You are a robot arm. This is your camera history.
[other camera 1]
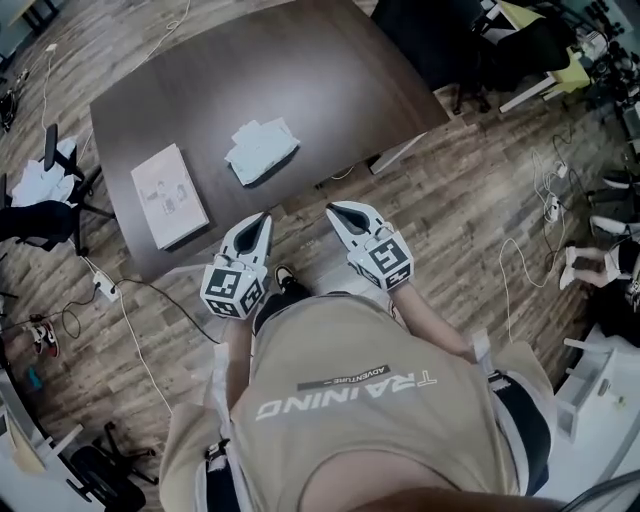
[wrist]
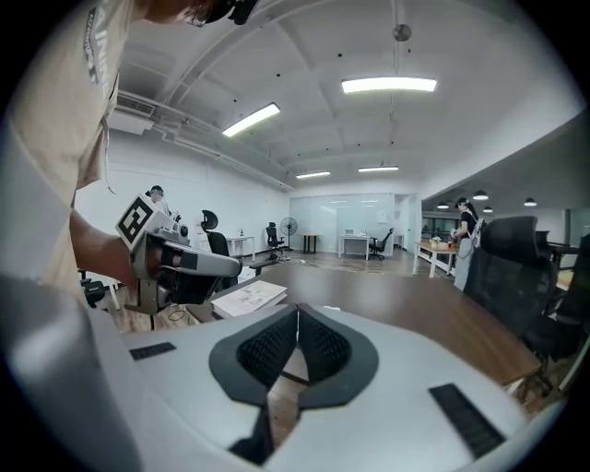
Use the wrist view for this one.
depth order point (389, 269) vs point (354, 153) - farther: Point (354, 153)
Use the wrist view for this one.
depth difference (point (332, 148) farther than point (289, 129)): 0.94 m
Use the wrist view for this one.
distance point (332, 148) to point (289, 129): 1.67 m
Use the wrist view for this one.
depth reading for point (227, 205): 3.61 m
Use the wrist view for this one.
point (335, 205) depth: 5.36 m
